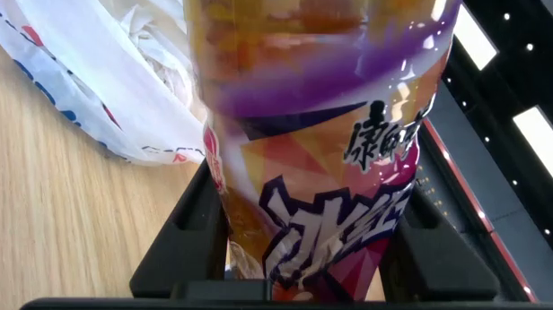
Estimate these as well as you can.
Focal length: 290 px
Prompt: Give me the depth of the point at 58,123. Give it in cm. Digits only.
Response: 19.9

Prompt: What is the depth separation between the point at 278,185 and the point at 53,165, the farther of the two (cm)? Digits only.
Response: 11.3

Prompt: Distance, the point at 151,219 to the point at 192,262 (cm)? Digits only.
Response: 19.6

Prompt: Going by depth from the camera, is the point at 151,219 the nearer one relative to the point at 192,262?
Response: No.

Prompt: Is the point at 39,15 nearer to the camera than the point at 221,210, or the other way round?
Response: point at 221,210

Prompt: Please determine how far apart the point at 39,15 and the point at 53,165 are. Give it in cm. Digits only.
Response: 8.7

